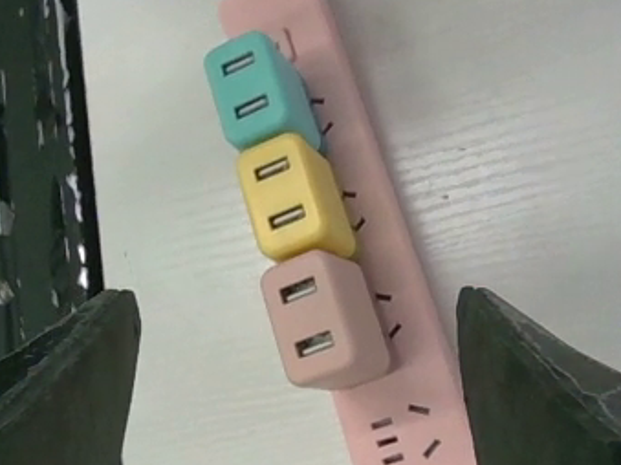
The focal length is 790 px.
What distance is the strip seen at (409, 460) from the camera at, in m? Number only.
0.274
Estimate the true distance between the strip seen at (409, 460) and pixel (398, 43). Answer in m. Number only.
0.173
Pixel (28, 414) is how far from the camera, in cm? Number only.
9.1
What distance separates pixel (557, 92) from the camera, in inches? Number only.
12.3
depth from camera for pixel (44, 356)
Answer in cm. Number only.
10.7
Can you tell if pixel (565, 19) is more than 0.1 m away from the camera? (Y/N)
Y
